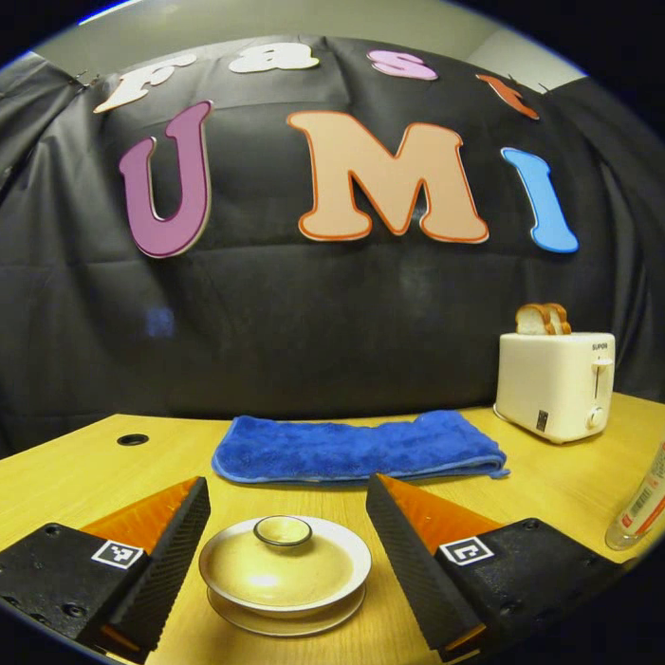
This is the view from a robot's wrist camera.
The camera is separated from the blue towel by 0.28 meters.
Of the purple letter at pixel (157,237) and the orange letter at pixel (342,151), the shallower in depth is the orange letter.
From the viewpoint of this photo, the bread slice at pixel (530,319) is 0.35 meters away.
